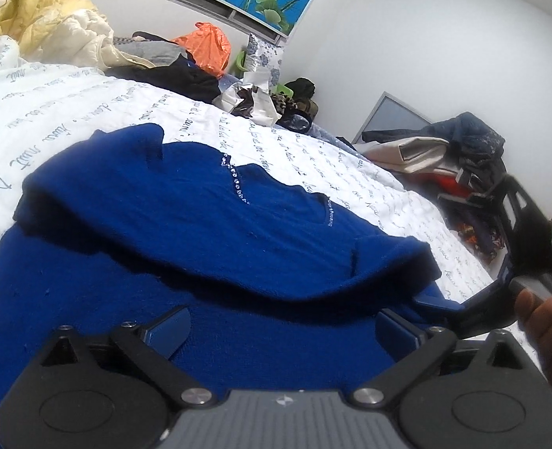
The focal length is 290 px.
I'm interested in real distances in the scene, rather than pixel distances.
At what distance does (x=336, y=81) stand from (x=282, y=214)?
2715 mm

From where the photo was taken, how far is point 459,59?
1740 millimetres

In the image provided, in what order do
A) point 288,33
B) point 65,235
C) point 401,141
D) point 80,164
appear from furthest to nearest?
point 288,33 → point 401,141 → point 80,164 → point 65,235

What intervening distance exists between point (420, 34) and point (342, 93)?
974mm

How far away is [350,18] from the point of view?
235.5 centimetres

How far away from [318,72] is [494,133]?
5.922 ft

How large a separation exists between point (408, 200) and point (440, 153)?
1090 millimetres

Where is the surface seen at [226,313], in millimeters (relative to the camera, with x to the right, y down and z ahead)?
(-28, 50, 160)

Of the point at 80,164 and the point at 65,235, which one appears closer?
the point at 65,235

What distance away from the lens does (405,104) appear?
6.838ft

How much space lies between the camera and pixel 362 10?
7.418 feet

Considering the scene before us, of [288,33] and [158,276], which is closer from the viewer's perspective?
[158,276]

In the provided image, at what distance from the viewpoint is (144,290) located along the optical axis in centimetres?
14.3

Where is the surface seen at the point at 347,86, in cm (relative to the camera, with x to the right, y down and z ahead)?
(66.3, -130.2, 249.0)

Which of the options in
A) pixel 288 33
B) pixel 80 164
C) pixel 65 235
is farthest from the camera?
pixel 288 33

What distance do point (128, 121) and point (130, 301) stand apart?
11.72 inches

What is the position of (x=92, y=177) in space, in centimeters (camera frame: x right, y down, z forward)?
(-11.9, -3.2, 16.2)

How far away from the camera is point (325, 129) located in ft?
8.86

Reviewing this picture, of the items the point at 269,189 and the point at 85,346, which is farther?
the point at 269,189

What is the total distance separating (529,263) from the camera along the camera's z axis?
0.614 ft

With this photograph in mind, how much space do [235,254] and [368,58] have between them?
276.8 cm

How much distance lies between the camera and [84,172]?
158 millimetres

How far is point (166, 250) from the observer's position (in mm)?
170
